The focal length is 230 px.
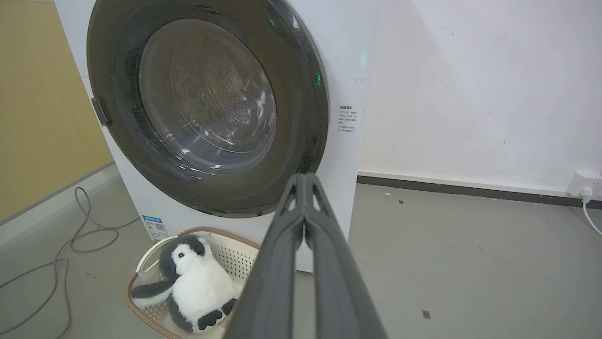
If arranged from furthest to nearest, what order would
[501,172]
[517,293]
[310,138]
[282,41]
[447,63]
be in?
[501,172]
[447,63]
[517,293]
[310,138]
[282,41]

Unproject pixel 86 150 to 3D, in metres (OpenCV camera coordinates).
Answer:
(-0.956, -0.078, 0.999)

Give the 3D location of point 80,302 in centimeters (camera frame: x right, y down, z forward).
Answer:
(-60.1, 36.7, 59.4)

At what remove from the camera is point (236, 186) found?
0.508m

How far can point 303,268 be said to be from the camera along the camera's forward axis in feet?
2.143

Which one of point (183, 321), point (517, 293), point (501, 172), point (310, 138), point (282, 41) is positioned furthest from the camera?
point (501, 172)

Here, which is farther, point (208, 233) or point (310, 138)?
point (208, 233)

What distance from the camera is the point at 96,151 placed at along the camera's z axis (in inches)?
41.01

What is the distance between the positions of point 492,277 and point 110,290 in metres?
1.094

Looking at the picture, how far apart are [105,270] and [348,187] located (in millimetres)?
780

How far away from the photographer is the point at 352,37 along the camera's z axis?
340mm

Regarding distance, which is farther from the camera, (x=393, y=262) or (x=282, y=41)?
(x=393, y=262)

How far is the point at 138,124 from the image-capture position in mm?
497

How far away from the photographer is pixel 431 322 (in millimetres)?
546

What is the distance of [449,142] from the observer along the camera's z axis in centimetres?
87.5

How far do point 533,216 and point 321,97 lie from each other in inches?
40.92

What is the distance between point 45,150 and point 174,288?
0.867 m

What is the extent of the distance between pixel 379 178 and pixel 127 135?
901 mm

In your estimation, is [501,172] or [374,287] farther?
[501,172]

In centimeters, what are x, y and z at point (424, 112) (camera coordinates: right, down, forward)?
(45.7, -20.2, 84.0)

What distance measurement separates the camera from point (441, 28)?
0.700 meters

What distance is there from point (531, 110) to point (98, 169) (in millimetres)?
1792

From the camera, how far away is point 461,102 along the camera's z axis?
2.612 ft
